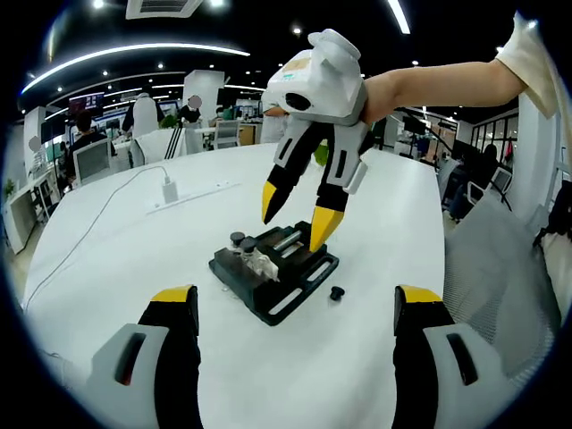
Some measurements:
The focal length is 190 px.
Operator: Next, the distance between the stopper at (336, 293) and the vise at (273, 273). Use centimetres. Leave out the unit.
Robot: 8.4
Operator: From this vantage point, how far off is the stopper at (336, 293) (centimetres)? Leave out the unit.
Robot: 21.4
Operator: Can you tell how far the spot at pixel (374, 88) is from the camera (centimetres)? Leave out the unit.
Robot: 15.7
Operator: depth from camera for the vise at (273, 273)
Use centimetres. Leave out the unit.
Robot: 20.7
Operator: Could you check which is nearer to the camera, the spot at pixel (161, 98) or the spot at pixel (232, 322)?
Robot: spot at pixel (232, 322)
